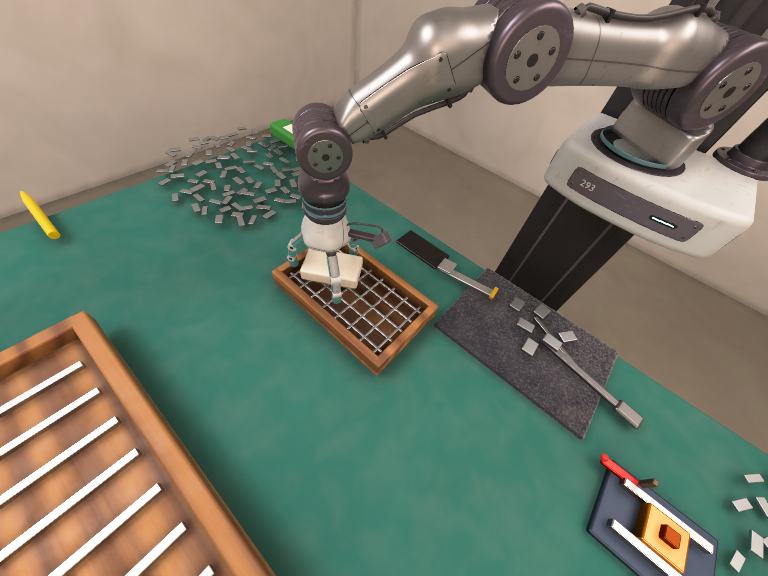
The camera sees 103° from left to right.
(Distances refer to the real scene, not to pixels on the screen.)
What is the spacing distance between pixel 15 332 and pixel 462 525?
0.70m

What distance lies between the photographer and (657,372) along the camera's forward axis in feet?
4.57

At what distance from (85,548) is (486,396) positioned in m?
0.50

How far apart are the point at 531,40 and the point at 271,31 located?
7.516 ft

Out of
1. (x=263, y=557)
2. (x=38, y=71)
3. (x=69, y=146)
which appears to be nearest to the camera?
(x=263, y=557)

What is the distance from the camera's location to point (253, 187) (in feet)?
2.37

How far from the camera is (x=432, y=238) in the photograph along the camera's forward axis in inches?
27.54

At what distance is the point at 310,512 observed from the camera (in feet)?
1.24

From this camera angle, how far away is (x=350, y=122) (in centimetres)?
32.8

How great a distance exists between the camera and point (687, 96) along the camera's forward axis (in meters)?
0.39

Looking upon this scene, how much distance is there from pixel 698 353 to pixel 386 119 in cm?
195.8

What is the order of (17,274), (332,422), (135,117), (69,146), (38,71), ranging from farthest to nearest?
(135,117), (69,146), (38,71), (17,274), (332,422)

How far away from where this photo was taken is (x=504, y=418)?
0.47m

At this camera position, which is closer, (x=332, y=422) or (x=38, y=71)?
(x=332, y=422)

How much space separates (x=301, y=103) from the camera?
2.38m

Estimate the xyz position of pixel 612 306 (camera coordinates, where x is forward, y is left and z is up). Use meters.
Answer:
(1.602, -1.187, -0.096)

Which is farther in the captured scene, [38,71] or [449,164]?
[449,164]

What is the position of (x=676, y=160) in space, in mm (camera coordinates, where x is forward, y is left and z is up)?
(445, -422, 184)

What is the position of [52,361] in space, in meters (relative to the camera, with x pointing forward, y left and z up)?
(0.416, 0.447, -0.099)

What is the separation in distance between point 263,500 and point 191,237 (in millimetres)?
498

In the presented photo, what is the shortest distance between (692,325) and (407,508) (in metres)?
1.96

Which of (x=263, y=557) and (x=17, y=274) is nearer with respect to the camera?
(x=263, y=557)

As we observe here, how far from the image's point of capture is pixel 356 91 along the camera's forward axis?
32.0cm
